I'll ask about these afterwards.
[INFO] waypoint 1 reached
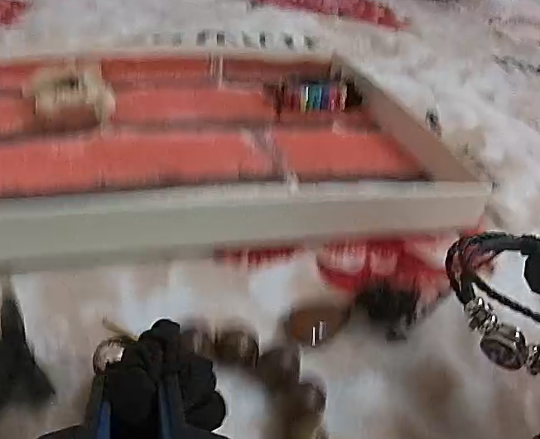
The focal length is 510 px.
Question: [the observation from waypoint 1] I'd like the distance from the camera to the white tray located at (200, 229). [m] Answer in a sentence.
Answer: That's 0.251 metres.

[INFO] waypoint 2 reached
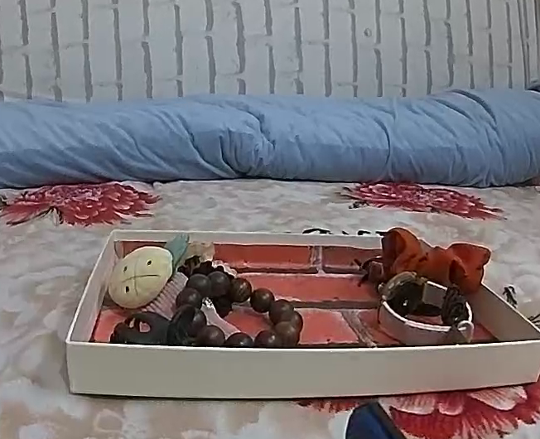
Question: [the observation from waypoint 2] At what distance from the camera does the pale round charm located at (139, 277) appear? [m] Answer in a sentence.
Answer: The pale round charm located at (139, 277) sits about 0.363 metres away.

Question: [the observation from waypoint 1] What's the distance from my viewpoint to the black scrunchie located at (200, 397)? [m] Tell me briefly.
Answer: 0.120 metres, roughly.

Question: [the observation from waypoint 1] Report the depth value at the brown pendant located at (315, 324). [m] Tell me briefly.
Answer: Maybe 0.237 metres.

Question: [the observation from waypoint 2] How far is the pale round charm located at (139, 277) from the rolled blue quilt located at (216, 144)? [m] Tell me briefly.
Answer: Roughly 0.587 metres.

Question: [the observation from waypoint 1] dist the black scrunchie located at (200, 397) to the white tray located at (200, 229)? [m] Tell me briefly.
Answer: Close to 0.138 metres.

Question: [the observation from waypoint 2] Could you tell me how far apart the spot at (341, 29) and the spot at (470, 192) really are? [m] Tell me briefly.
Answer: Roughly 0.626 metres in a straight line.

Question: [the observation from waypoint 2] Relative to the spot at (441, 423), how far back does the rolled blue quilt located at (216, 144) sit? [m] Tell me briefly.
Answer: By about 0.643 metres.

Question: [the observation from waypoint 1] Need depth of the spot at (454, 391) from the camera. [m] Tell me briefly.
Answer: Roughly 0.225 metres from the viewpoint.

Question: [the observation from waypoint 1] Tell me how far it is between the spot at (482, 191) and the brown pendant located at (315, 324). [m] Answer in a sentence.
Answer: I get 0.157 metres.

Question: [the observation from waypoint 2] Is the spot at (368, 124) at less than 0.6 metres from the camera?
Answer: No

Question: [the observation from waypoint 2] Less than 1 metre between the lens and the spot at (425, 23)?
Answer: No

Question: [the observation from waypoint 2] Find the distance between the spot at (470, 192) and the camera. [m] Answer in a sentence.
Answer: It's roughly 0.980 metres from the lens.

